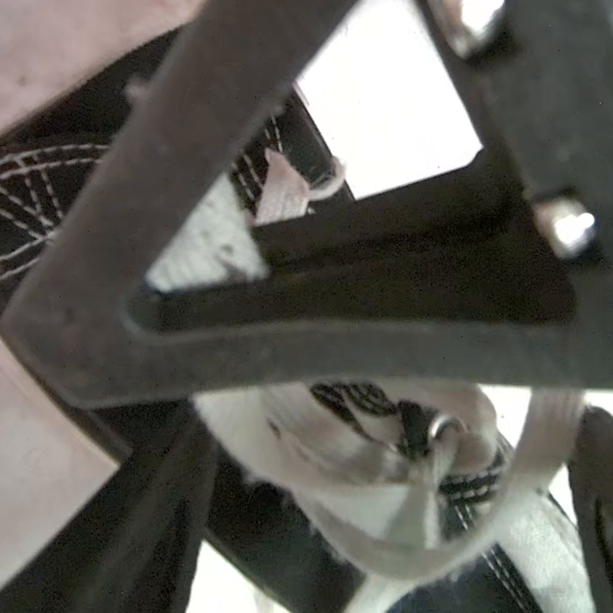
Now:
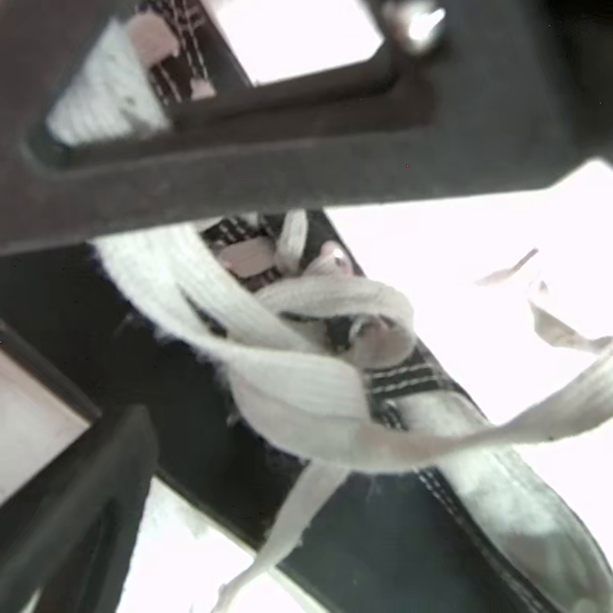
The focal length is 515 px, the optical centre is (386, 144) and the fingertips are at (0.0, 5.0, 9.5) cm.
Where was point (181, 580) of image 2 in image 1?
out of view
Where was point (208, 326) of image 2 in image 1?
[290, 452]
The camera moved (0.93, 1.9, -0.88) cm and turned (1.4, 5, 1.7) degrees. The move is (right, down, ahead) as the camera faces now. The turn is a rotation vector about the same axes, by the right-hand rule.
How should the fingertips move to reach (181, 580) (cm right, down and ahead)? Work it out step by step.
In image 1: out of view, so can't triangulate
Estimated depth ≈ 13.4 cm
Right of the camera ≈ -5.4 cm
Down from the camera ≈ 10.7 cm
From the fingertips = (right, down, depth) − fingertips = (-5.4, 10.7, 13.4) − (0.0, 5.0, 9.5) = (-5.4, 5.7, 3.9) cm
Would closing now pinch that exact spot? no
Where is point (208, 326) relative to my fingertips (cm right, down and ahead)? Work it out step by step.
In image 1: (290, 452)
Lens distortion: small
Corrected for the turn = (290, 452) rotated by (-1.4, -5, -1.7) degrees = (251, 479)
Parallax in y = 479 − 326 = 153 px
Pixels from centre = 479 − 144 = 335 px
Depth = (focal length × move down − pixels from centre × move ahead) ÷ parallax = (515 × 1.9 − 335 × (-0.88)) ÷ 153 = (978.5 − (-294.8)) ÷ 153 = 1273.3 ÷ 153 = 8.3 cm
Right of the camera = (x − centre x) × depth ÷ focal length = (208 − 386) × 8.3 ÷ 515 = -2.9 cm
Down from the camera = (y − centre y) × depth ÷ focal length = (326 − 144) × 8.3 ÷ 515 = 2.9 cm
From the fingertips = (right, down, depth) − fingertips = (-2.9, 2.9, 8.3) − (0.0, 5.0, 9.5) = (-2.9, -2.1, -1.2) cm
Would closing now pinch that exact spot? no
